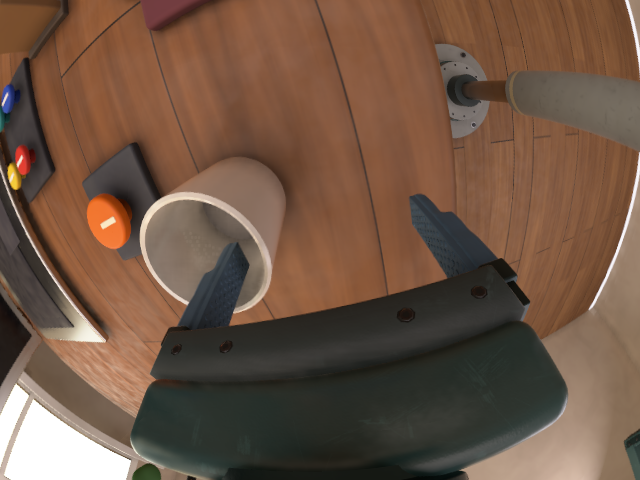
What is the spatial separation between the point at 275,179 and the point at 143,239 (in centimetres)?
10.9

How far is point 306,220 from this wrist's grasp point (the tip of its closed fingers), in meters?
0.074

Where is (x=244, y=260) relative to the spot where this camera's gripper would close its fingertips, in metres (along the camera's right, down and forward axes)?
(-0.052, 0.018, 0.004)

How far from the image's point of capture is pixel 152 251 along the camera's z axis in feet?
0.440

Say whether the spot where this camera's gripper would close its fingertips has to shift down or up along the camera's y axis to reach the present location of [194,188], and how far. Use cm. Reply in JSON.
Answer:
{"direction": "up", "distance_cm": 2.2}

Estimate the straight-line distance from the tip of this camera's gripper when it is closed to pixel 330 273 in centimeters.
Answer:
11.0

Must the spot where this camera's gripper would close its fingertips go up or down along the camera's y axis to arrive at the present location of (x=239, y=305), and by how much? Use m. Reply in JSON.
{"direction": "down", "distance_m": 0.047}

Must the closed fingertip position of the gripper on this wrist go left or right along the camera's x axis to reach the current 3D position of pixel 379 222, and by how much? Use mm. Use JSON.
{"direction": "right", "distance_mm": 53}

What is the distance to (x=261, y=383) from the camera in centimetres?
5.1

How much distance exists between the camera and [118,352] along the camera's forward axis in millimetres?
377

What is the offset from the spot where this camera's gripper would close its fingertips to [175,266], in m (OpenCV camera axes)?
(-0.106, 0.024, 0.003)

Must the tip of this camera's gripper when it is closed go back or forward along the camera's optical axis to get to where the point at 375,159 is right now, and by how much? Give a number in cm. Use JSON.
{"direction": "forward", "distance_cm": 4.2}

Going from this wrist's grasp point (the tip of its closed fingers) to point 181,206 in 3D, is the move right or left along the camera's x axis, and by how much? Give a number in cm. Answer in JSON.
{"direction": "left", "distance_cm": 10.7}

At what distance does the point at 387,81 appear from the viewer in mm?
161

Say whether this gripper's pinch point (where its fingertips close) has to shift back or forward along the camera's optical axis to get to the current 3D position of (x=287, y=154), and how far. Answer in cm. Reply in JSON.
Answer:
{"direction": "forward", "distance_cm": 4.0}

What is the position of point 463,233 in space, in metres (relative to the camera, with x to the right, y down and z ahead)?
(0.062, -0.003, 0.095)

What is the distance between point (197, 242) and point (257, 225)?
0.096m

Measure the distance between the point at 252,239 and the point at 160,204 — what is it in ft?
0.386

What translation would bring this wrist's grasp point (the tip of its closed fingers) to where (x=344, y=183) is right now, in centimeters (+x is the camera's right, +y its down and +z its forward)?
(1.8, -4.3, 5.3)

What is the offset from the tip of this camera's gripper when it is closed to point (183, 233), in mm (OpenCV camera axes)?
(-110, 0, 21)
